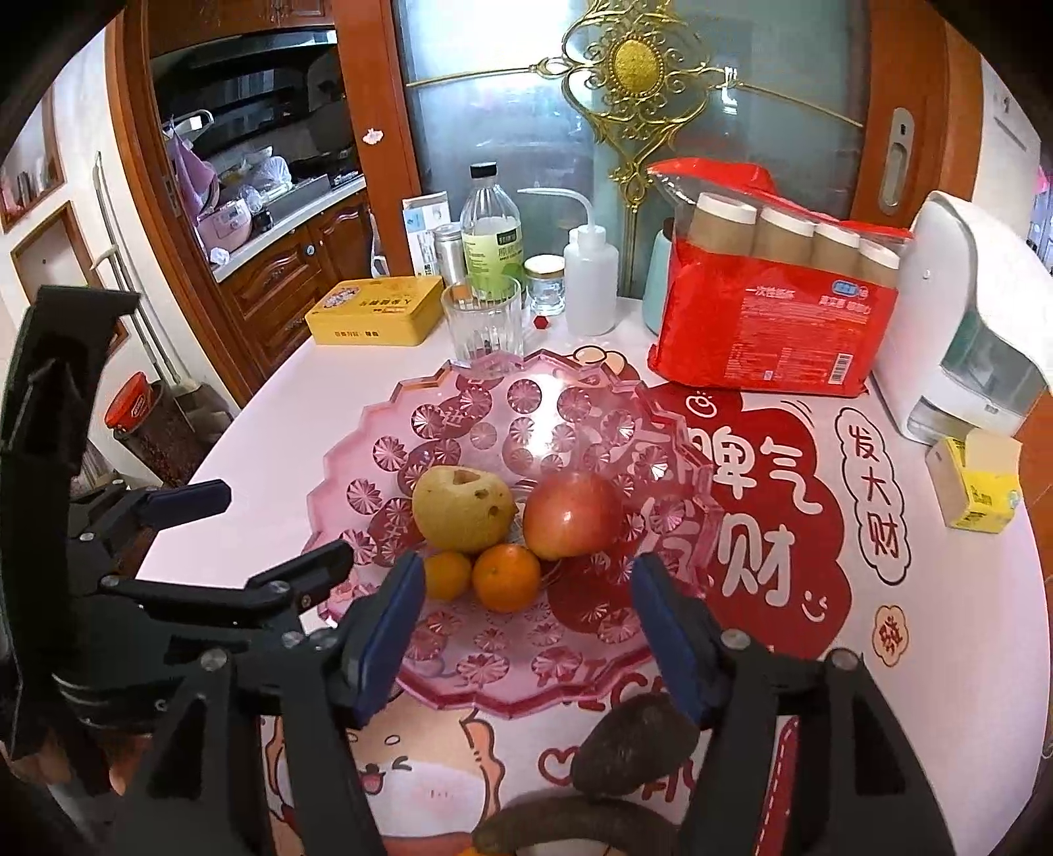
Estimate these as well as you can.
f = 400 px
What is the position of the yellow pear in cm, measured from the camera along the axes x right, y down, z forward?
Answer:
(-4.2, 3.5, 25.5)
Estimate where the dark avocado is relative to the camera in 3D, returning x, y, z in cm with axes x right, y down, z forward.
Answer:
(5.7, 15.6, 16.5)
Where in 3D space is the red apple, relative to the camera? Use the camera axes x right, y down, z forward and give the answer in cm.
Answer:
(2.7, 3.8, 24.8)
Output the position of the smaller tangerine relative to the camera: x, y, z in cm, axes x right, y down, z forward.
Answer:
(-5.2, 7.9, 25.0)
